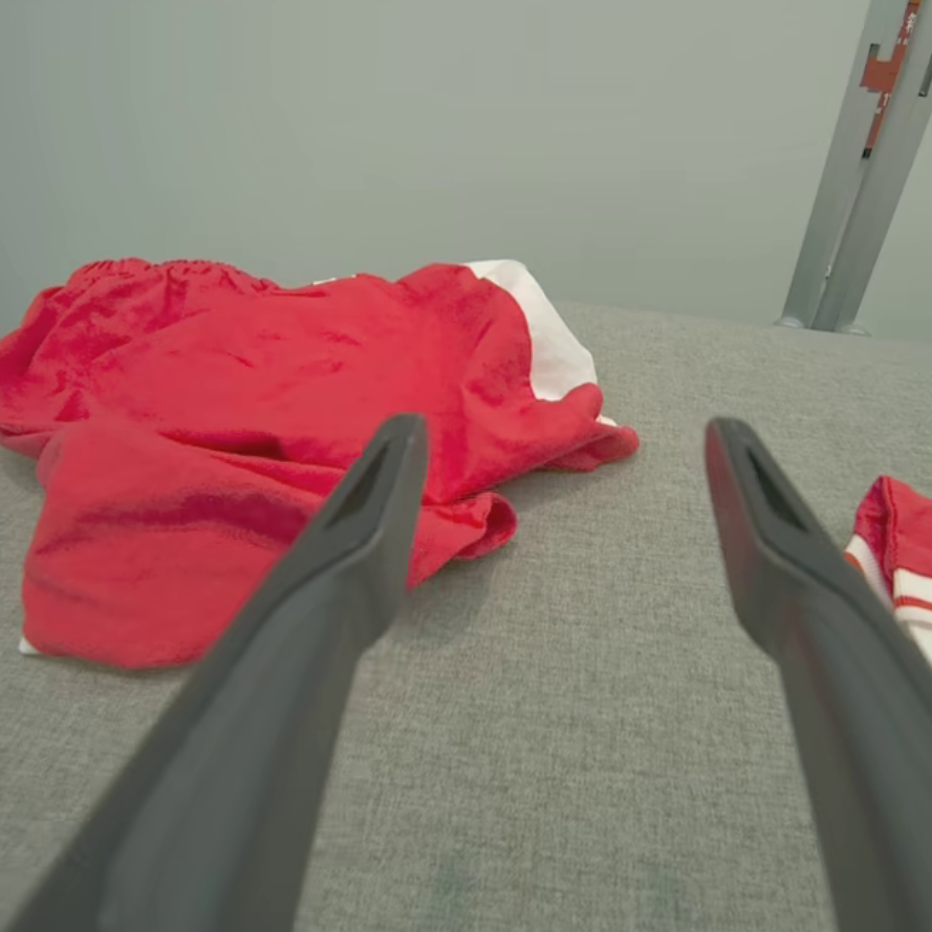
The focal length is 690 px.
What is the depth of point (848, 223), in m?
0.664
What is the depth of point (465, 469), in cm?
23.3
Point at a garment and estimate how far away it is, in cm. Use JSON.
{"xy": [193, 385], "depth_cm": 27.1}
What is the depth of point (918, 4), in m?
0.565
